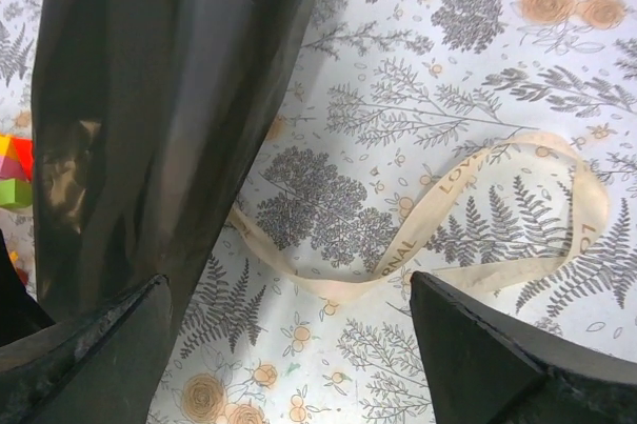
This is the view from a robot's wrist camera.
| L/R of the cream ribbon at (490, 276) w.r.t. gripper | Right. |
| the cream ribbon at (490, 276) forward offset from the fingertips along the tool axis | 10.3 centimeters. |
